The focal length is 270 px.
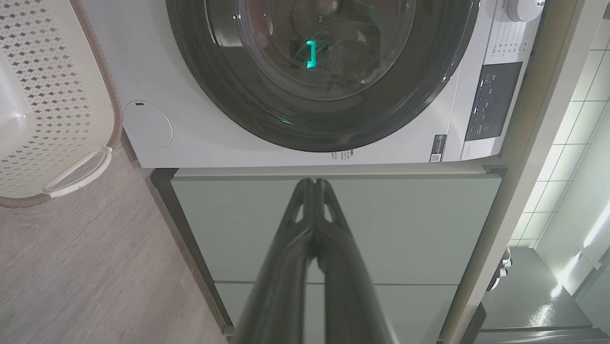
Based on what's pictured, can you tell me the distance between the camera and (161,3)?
451 mm

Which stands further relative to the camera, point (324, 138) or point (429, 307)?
point (429, 307)

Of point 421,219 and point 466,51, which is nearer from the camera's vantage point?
point 466,51

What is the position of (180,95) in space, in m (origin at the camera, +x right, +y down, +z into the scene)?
(-0.246, -0.151, 0.543)

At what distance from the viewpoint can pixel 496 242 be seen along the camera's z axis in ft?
2.206

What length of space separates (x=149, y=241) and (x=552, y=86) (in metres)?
0.964

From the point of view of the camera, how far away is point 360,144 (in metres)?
0.503

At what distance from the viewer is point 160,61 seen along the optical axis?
510mm

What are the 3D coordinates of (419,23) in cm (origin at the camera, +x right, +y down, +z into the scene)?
(18.9, -24.5, 42.2)

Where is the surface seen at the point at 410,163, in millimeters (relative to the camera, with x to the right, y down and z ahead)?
(235, -18, 594)

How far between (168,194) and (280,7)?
539 mm

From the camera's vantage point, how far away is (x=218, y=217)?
28.96 inches

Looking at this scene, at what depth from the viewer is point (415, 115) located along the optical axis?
1.533ft

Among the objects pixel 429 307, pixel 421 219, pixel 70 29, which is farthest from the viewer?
pixel 429 307

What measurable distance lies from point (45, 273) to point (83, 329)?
15.1 centimetres

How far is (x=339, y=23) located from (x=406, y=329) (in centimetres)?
102.5

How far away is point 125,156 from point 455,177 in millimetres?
754

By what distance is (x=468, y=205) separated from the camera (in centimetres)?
62.2

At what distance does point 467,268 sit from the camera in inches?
31.22

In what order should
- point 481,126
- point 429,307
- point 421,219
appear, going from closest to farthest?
point 481,126 < point 421,219 < point 429,307

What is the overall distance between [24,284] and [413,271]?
0.832m

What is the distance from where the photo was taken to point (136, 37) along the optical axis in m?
0.491
